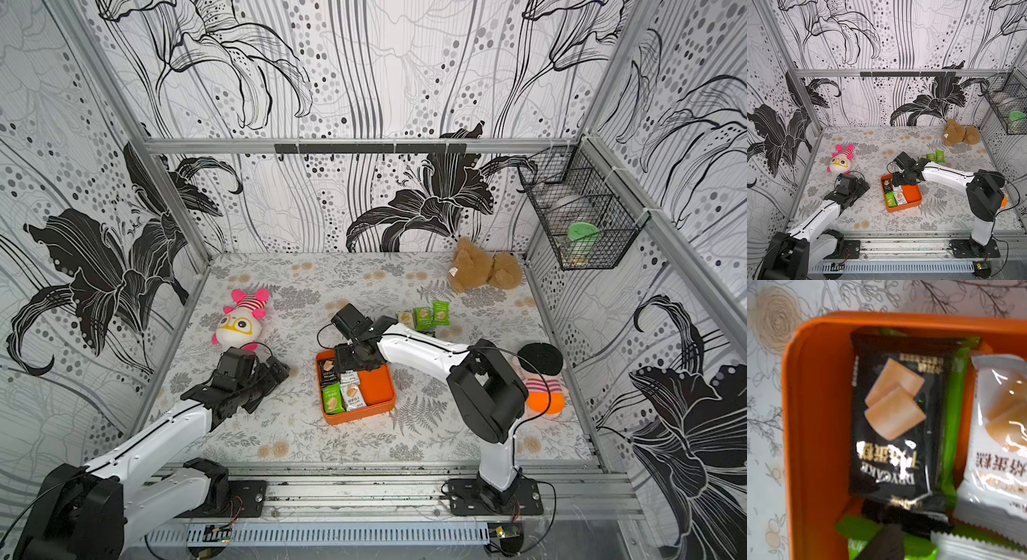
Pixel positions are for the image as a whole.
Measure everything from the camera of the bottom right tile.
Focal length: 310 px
Which sits in front relative to the camera, the spot at pixel [868, 379] or the white packet near [1020, 433]? Answer: the white packet near [1020, 433]
checking depth order, the spot at pixel [806, 532] or the spot at pixel [1011, 342] nearer the camera? Answer: the spot at pixel [1011, 342]
please estimate depth for the spot at pixel [883, 345]
A rough figure will do. Answer: 6 inches
